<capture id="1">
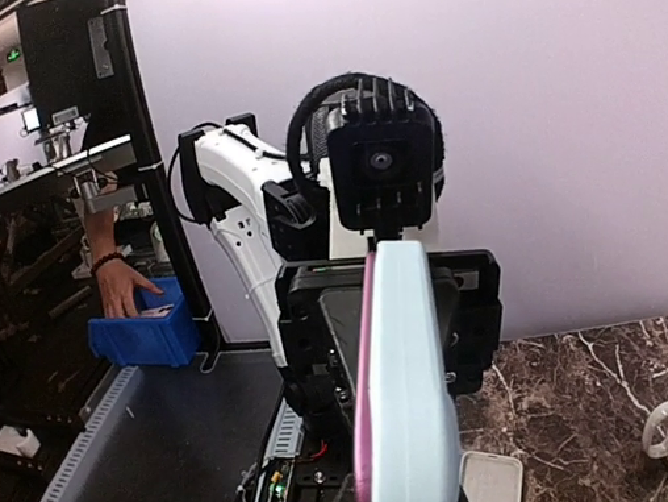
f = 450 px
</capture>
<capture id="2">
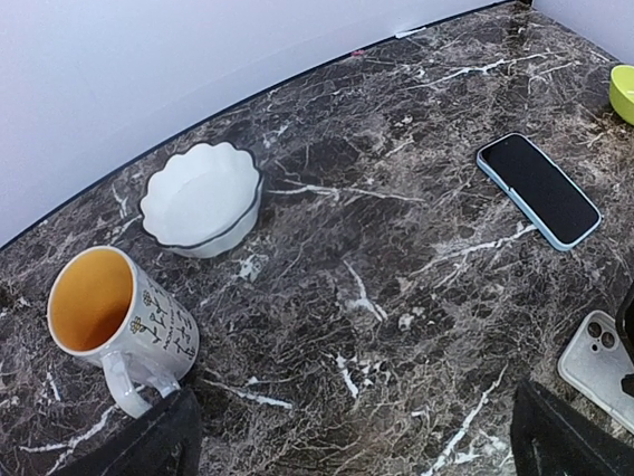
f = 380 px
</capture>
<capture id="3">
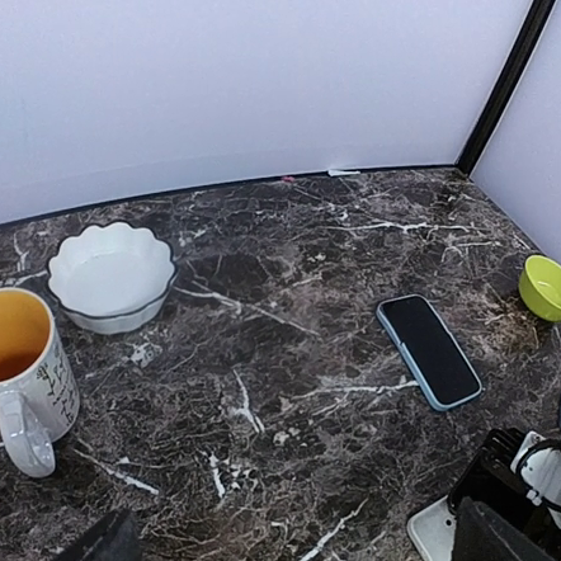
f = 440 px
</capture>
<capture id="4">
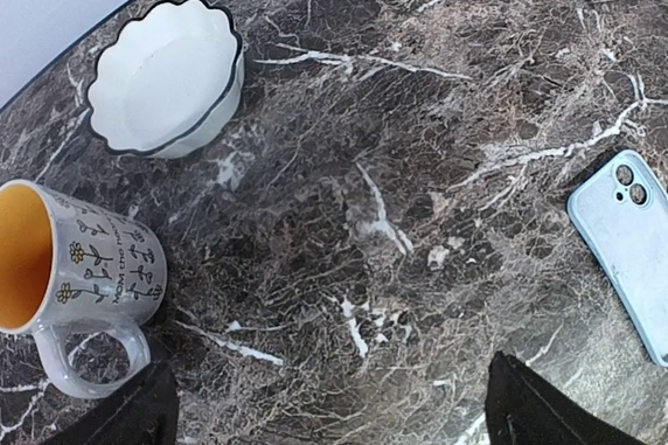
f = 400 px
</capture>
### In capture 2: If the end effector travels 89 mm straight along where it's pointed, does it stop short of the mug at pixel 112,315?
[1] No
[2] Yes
[2]

